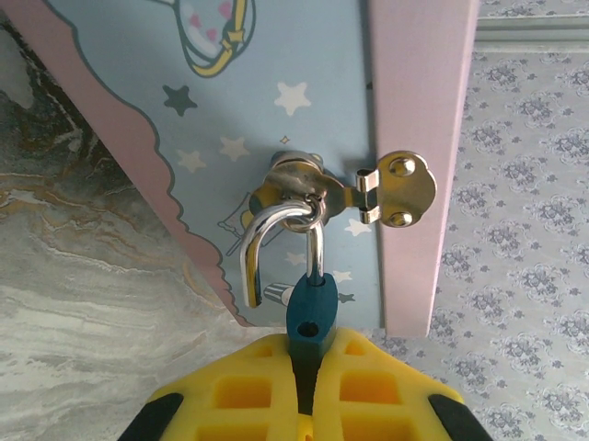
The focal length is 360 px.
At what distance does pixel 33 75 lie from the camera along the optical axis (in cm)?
10.6

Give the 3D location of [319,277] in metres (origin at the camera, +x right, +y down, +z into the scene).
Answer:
(0.006, 0.013, 0.086)

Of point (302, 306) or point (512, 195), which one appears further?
point (512, 195)

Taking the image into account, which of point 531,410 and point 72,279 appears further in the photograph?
point 531,410

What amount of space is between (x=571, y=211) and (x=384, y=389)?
640 mm

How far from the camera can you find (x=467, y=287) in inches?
23.16

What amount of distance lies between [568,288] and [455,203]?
205 mm

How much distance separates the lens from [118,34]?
0.216ft

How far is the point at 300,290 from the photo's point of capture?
0.276 ft

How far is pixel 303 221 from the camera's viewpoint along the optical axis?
8.2 cm

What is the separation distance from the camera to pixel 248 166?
0.087m

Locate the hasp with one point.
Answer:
[391, 189]

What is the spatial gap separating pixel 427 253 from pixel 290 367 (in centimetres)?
5.7

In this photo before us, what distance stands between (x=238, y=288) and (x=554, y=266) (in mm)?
592

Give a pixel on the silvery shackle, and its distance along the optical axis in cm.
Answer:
[251,250], 8.3 cm

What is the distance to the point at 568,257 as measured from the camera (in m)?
0.544

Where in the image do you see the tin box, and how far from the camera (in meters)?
[268,84], 0.070 meters

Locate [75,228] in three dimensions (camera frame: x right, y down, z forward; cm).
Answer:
(-7.8, 0.3, 12.8)

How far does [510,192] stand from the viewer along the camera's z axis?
591 millimetres

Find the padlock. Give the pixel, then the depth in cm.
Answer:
[307, 317], 7.8 cm

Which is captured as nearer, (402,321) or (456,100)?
(456,100)
